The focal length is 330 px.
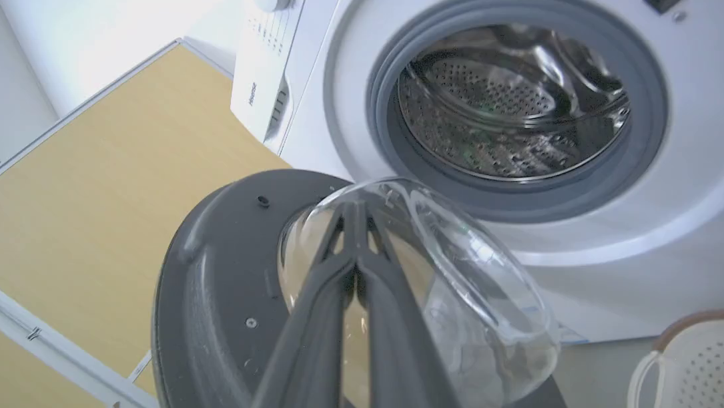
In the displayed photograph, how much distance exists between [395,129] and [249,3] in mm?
273

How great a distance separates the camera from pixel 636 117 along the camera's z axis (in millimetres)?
333

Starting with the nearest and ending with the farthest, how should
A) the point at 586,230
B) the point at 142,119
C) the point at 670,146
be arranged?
the point at 670,146
the point at 586,230
the point at 142,119

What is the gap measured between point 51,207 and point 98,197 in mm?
112

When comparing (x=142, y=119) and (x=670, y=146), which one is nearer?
(x=670, y=146)

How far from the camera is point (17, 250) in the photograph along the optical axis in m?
0.75

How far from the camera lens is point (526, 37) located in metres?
0.66

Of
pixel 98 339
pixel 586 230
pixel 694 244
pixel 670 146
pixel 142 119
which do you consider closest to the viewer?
pixel 670 146

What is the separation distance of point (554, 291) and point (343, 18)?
552mm

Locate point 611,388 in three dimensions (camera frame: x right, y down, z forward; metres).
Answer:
(0.443, 0.327, 0.588)

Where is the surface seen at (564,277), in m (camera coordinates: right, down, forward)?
(0.327, 0.118, 0.540)

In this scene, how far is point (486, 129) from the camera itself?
0.83 m

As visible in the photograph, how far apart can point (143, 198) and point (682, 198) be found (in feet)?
3.60

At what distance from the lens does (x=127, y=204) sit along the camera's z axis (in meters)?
0.86

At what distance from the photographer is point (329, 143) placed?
21.51 inches

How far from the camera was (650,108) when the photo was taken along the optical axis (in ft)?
1.05

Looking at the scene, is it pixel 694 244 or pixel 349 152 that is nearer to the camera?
pixel 694 244

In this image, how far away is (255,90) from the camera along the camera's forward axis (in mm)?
554

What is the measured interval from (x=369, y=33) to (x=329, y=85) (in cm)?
10.2

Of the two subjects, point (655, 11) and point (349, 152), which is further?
point (349, 152)

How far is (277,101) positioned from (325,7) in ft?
0.67

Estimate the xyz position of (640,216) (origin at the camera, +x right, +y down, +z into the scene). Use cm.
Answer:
(35.2, 1.6, 41.6)

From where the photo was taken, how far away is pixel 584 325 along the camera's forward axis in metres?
0.62
